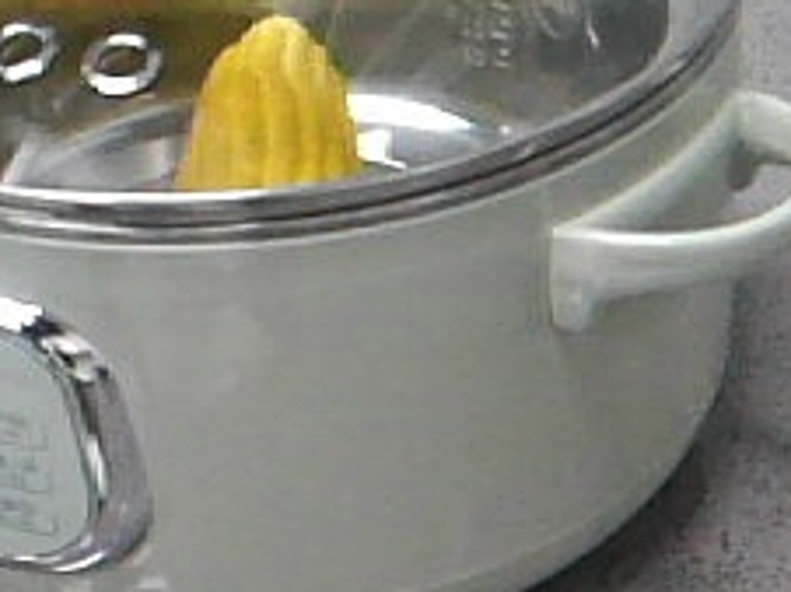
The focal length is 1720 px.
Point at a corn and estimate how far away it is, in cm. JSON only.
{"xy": [267, 127], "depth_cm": 44.2}
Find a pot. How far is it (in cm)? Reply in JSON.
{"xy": [309, 415], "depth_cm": 35.3}
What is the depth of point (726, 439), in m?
0.485
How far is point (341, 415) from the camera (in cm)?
35.5
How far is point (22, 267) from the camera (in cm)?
33.4
